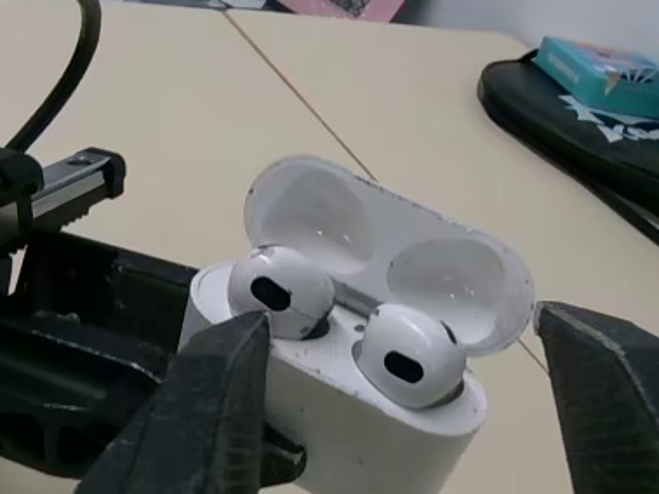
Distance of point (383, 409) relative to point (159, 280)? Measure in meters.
0.058 meters
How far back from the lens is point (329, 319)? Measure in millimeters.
108 millimeters
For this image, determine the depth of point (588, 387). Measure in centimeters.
9.0 centimeters
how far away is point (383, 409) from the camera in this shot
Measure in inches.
3.8 inches
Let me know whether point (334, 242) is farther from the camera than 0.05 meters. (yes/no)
yes
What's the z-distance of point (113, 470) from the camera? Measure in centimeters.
6.4 centimeters
